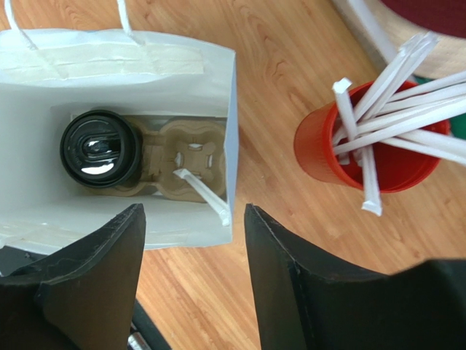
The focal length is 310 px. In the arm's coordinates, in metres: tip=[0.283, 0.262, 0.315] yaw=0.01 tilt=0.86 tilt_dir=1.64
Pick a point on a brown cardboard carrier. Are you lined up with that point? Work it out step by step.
Brown cardboard carrier: pixel (194, 153)
Where the gripper would land, going straight down: (209, 180)
Gap right in the image ≈ -0.023 m
Gap up in the image ≈ 0.039 m
Image right, in the arm's axes = (cos(yaw), sin(yaw)) = (cos(0.01), sin(0.01)) = (1.000, 0.010)
Image up, in the arm's axes = (-sin(yaw), cos(yaw)) = (-0.010, 1.000)
Move = gap right × image right + gap up × image up = -0.023 × (1.000, 0.010) + 0.039 × (-0.010, 1.000) = (-0.023, 0.039) m
New position = tip + move = (0.283, 0.262) + (-0.023, 0.039) = (0.260, 0.301) m
Distance to move = √((-0.023)² + 0.039²) = 0.045 m
Lined up (within 0.02 m)? 0.045 ≥ 0.02, so no
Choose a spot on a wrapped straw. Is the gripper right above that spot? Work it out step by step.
Wrapped straw: pixel (207, 195)
Where the gripper would land, going straight down: (209, 180)
Gap right in the image ≈ -0.001 m
Gap up in the image ≈ -0.014 m
Image right, in the arm's axes = (cos(yaw), sin(yaw)) = (cos(0.01), sin(0.01)) = (1.000, 0.010)
Image up, in the arm's axes = (-sin(yaw), cos(yaw)) = (-0.010, 1.000)
Move = gap right × image right + gap up × image up = -0.001 × (1.000, 0.010) + (-0.014) × (-0.010, 1.000) = (-0.001, -0.014) m
New position = tip + move = (0.283, 0.262) + (-0.001, -0.014) = (0.282, 0.248) m
Distance to move = √((-0.001)² + (-0.014)²) = 0.014 m
Lined up (within 0.02 m)? 0.014 < 0.02, so yes
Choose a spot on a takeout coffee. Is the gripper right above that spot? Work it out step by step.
Takeout coffee: pixel (100, 149)
Where the gripper would land, going straight down: (209, 180)
Gap right in the image ≈ -0.118 m
Gap up in the image ≈ 0.039 m
Image right, in the arm's axes = (cos(yaw), sin(yaw)) = (cos(0.01), sin(0.01)) = (1.000, 0.010)
Image up, in the arm's axes = (-sin(yaw), cos(yaw)) = (-0.010, 1.000)
Move = gap right × image right + gap up × image up = -0.118 × (1.000, 0.010) + 0.039 × (-0.010, 1.000) = (-0.118, 0.038) m
New position = tip + move = (0.283, 0.262) + (-0.118, 0.038) = (0.165, 0.300) m
Distance to move = √((-0.118)² + 0.038²) = 0.124 m
Lined up (within 0.02 m)? 0.124 ≥ 0.02, so no
